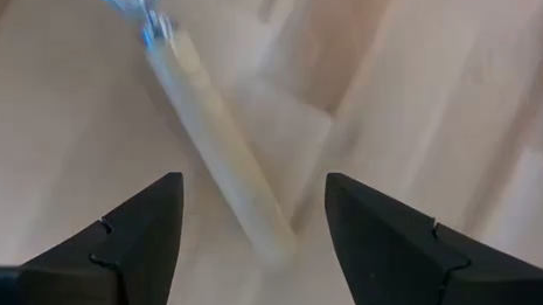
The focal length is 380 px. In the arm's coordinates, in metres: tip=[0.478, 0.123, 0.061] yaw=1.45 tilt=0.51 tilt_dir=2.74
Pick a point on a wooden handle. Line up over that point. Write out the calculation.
Wooden handle: pixel (214, 132)
Where the gripper would land: (235, 194)
Error right in the image ≈ -0.009 m
Error up in the image ≈ 0.022 m
Image right, in the arm's axes = (cos(yaw), sin(yaw)) = (cos(1.45), sin(1.45)) = (0.121, 0.993)
Image up, in the arm's axes = (-sin(yaw), cos(yaw)) = (-0.993, 0.121)
Move = error right · image right + error up · image up = -0.009 · (0.121, 0.993) + 0.022 · (-0.993, 0.121) = (-0.023, -0.006) m
Target = tip + move = (0.478, 0.123) + (-0.023, -0.006) = (0.455, 0.117) m
Distance to move = √((-0.023)² + (-0.006)²) = 0.024 m
Lined up before moving (within 0.02 m)? 0.024 ≥ 0.02, so no
